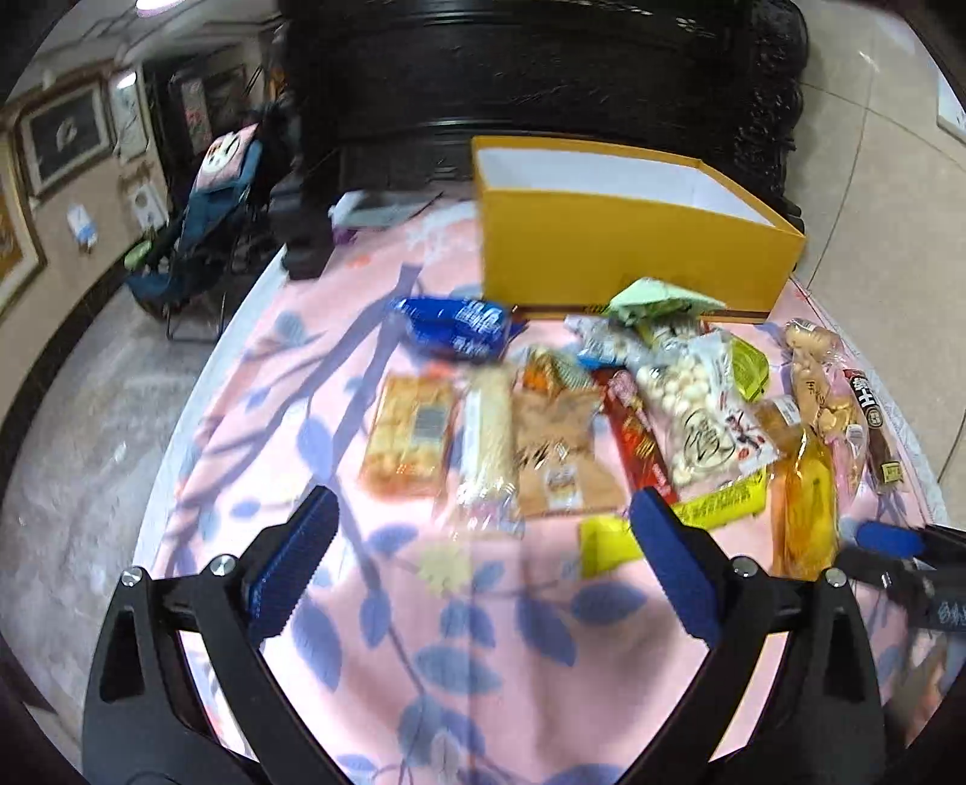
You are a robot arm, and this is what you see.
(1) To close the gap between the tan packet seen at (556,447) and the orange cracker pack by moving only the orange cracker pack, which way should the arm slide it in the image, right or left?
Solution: Right.
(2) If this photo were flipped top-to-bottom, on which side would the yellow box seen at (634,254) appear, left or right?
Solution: Right.
